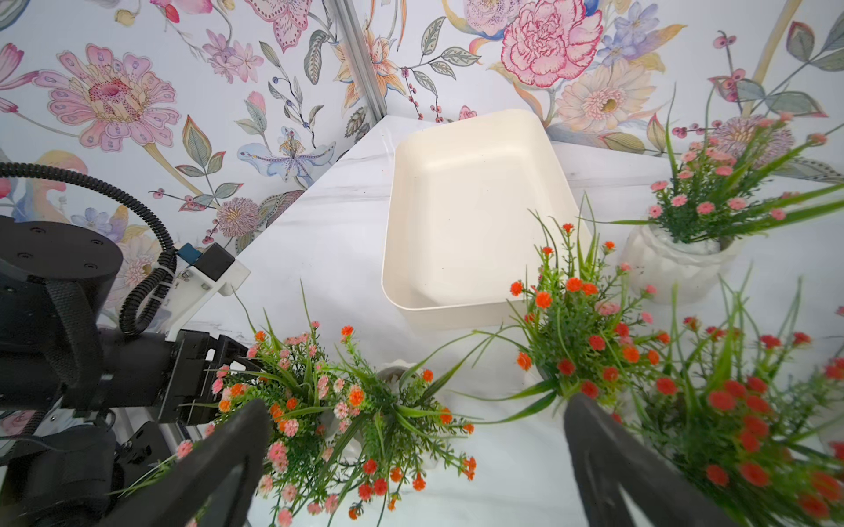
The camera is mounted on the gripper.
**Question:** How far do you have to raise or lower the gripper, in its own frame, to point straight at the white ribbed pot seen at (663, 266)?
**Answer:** 6.5 cm down

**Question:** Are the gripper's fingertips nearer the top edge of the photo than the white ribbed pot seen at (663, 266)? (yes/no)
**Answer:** no

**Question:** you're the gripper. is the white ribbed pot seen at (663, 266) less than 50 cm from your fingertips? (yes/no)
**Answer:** yes

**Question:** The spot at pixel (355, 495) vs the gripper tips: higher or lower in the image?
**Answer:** lower

